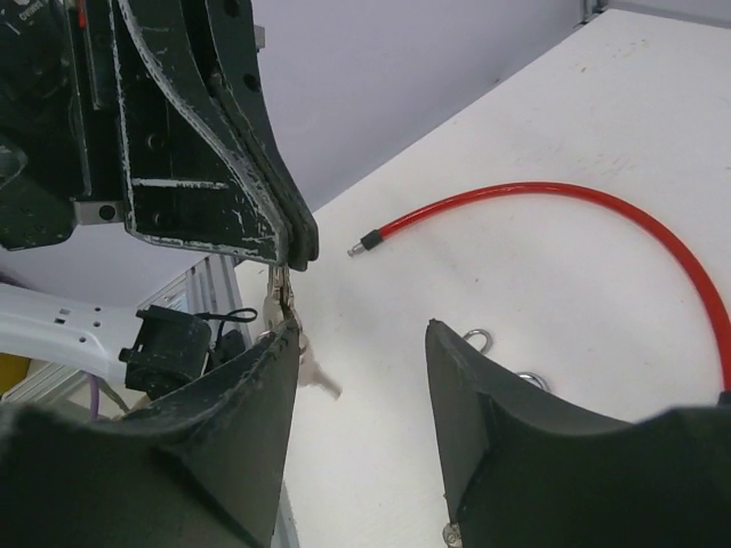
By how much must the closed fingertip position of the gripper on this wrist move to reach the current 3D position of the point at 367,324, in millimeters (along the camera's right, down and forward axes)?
(1, 36, 356)

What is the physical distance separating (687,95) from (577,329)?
32.1 cm

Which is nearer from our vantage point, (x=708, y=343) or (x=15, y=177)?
(x=15, y=177)

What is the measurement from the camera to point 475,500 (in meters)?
0.083

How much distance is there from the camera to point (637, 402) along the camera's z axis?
1.100 ft

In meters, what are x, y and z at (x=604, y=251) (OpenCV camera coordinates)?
(0.228, -0.024, 0.424)

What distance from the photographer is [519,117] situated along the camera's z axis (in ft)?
1.982

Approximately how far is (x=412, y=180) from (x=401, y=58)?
208 millimetres

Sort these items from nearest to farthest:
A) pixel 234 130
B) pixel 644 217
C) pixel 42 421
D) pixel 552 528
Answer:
pixel 42 421 → pixel 552 528 → pixel 234 130 → pixel 644 217

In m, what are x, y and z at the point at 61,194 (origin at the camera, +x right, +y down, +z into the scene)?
(-0.175, -0.047, 0.252)

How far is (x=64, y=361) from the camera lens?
1.343 feet

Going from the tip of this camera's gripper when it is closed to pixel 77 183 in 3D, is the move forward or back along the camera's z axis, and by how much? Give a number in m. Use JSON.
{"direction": "forward", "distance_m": 0.104}

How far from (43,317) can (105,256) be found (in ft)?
1.095

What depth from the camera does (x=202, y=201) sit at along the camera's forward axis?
16.5cm

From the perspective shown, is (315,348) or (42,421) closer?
(42,421)

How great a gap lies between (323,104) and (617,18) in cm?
44.7

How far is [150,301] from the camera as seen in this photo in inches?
29.79

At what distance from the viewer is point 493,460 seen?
0.072m

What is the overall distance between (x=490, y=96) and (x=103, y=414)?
748 mm

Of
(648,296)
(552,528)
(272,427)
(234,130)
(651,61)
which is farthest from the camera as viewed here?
(651,61)

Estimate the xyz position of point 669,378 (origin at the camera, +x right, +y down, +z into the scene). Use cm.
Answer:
(23.1, 7.7, 33.5)

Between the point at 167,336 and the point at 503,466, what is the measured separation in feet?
1.404

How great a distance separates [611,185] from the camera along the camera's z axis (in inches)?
18.34

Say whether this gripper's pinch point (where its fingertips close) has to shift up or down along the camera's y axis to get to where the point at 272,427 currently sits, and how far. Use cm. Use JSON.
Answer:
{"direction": "down", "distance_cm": 1.8}

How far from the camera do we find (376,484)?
1.276 ft

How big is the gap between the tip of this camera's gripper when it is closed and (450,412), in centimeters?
5.1

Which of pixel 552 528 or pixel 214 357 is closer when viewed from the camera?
pixel 552 528
